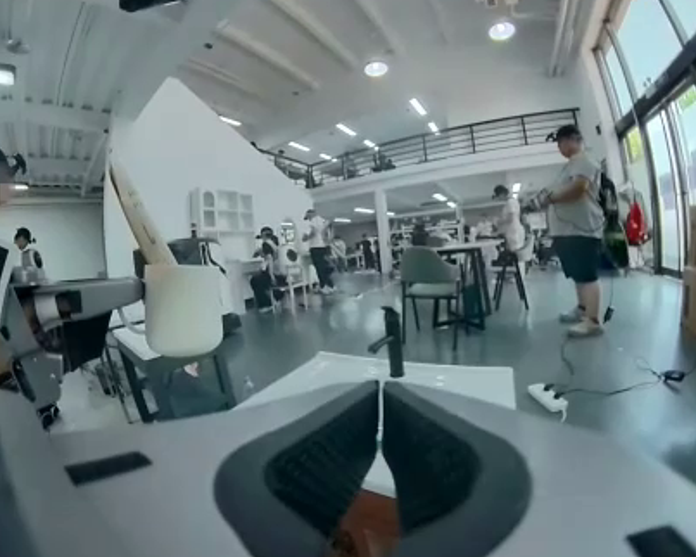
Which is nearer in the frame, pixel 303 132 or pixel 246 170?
pixel 246 170

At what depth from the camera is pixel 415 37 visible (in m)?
4.818

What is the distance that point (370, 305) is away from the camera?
3630mm

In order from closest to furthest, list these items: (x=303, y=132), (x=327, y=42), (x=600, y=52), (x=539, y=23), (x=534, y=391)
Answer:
(x=534, y=391) → (x=600, y=52) → (x=539, y=23) → (x=327, y=42) → (x=303, y=132)

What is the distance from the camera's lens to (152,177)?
2918 millimetres

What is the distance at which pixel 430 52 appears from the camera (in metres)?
5.165

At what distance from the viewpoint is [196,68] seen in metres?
5.006

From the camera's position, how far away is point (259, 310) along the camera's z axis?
3.919 m

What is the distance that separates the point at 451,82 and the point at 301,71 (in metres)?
4.207

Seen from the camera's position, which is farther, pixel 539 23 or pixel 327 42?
pixel 327 42

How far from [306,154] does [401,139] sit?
11.784ft

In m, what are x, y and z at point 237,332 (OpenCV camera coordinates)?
(-1.240, 0.618, 2.882)

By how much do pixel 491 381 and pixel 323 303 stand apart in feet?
11.605

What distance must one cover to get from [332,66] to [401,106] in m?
2.363

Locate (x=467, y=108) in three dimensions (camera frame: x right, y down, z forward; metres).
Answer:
(2.923, -4.288, 5.295)

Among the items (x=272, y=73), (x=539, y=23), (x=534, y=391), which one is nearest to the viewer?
(x=534, y=391)

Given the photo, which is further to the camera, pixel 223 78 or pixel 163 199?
pixel 223 78

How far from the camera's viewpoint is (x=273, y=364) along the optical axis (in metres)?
2.020

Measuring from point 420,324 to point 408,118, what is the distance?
22.420ft

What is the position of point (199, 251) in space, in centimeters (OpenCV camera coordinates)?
(-149.7, -24.1, 249.6)

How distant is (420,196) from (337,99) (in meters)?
3.885

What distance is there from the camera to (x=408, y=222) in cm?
717.2

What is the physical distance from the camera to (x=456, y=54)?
16.065 feet
